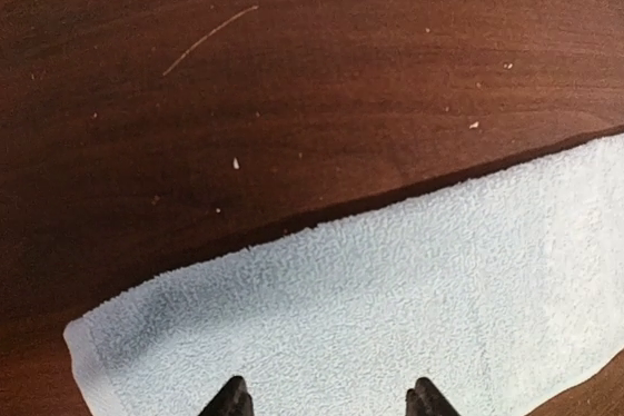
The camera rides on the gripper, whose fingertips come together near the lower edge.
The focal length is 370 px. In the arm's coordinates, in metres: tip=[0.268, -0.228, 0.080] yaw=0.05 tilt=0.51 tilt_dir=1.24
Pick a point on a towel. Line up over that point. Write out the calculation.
Towel: pixel (502, 285)
Where the gripper would land: (298, 329)
Gap right in the picture: about 0.108 m
Gap up in the picture: about 0.013 m
Picture right, in the arm's axes = (cos(yaw), sin(yaw)) = (cos(0.05), sin(0.05)) = (0.999, 0.050)
Picture up, in the arm's axes = (-sin(yaw), cos(yaw)) = (-0.050, 0.999)
Move = gap right * picture right + gap up * picture up = 0.108 * (0.999, 0.050) + 0.013 * (-0.050, 0.999) = (0.107, 0.018) m
New position = tip + move = (0.268, -0.228) + (0.107, 0.018) = (0.375, -0.210) m
Length of the move = sqrt(0.107^2 + 0.018^2) = 0.109 m
Lined up before the move (within 0.02 m)? 0.109 >= 0.02, so no
